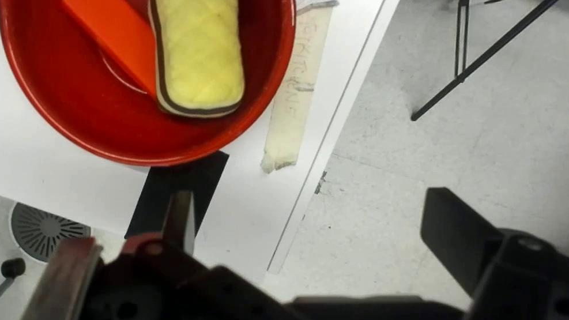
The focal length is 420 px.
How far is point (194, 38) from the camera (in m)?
0.22
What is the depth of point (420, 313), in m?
0.09
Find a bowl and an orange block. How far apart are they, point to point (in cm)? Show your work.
Bowl: at (102, 115), depth ~ 26.9 cm
Orange block: at (97, 7), depth ~ 25.5 cm
Difference in the image plane ~ 6.4 cm
Depth difference = 26.9 - 25.5 = 1.4 cm
Total distance = sqrt(difference in the image plane**2 + depth difference**2) = sqrt(6.4**2 + 1.4**2) = 6.6 cm
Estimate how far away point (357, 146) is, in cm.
119.5
